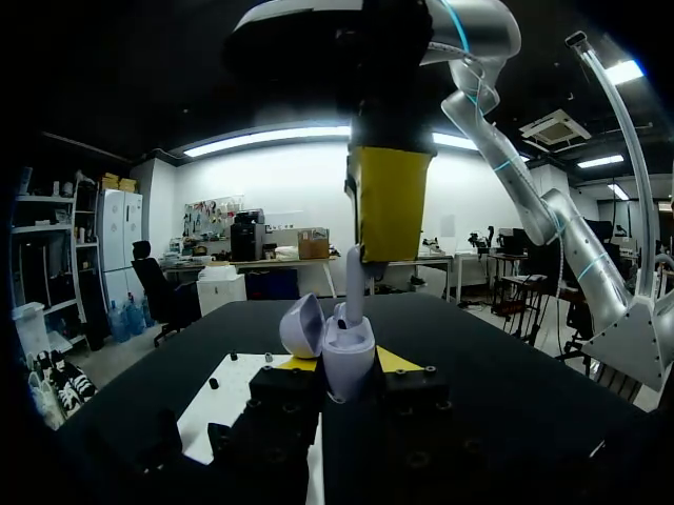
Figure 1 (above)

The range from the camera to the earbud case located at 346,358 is 8 centimeters.
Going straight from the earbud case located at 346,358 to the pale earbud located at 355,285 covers 3 centimeters.
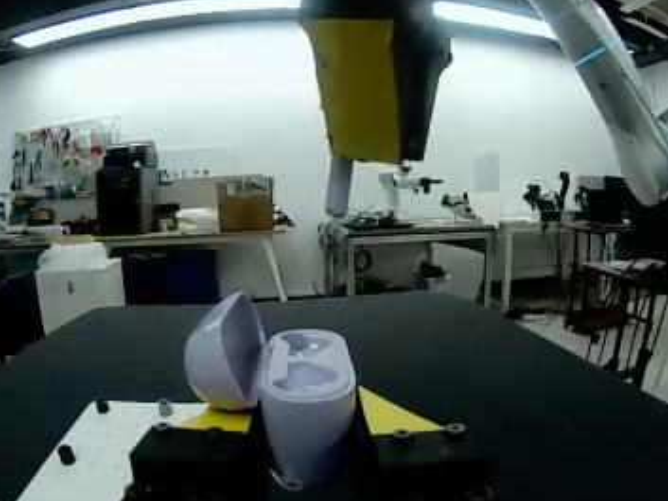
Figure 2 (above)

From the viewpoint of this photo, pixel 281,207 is 303 centimeters away.
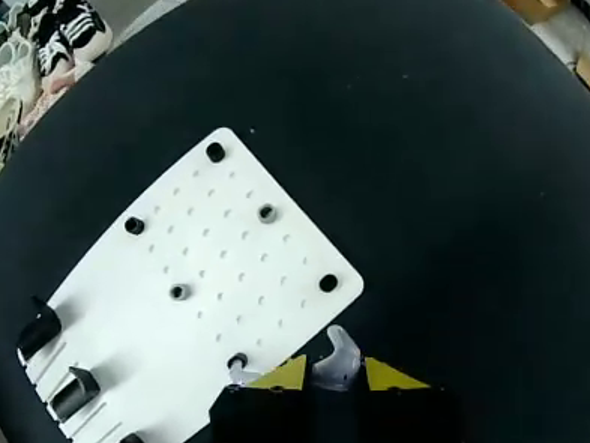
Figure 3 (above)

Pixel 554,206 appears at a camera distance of 22 centimeters.
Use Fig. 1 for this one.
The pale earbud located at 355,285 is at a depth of 8 centimeters.
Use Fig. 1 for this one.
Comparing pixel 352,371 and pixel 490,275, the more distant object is pixel 490,275.
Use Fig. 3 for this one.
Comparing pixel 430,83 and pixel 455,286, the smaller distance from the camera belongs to pixel 455,286.
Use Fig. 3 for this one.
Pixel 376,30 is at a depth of 26 centimeters.
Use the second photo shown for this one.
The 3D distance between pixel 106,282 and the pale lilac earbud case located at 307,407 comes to 226 centimeters.
